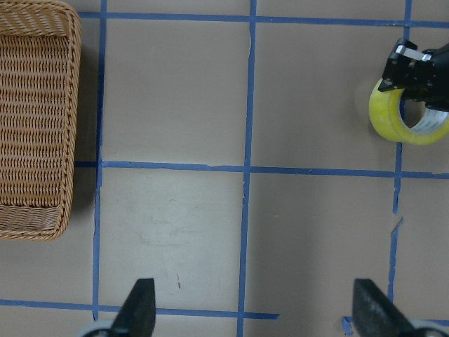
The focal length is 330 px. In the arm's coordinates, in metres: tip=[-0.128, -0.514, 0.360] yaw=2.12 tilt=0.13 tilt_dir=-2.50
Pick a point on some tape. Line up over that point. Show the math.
Tape: at (431, 129)
Spot straight below the gripper: (239, 208)
Error right in the image ≈ 0.276 m
Error up in the image ≈ 0.115 m
Image right, in the arm's axes = (cos(yaw), sin(yaw)) = (cos(2.12), sin(2.12)) = (-0.522, 0.853)
Image up, in the arm's axes = (-sin(yaw), cos(yaw)) = (-0.853, -0.522)
Move = error right · image right + error up · image up = 0.276 · (-0.522, 0.853) + 0.115 · (-0.853, -0.522) = (-0.242, 0.175) m
Goal = tip + move = (-0.128, -0.514) + (-0.242, 0.175) = (-0.370, -0.339) m
Length of the move = √((-0.242)² + 0.175²) = 0.299 m
Lined up before the move (within 0.02 m)? 0.299 ≥ 0.02, so no
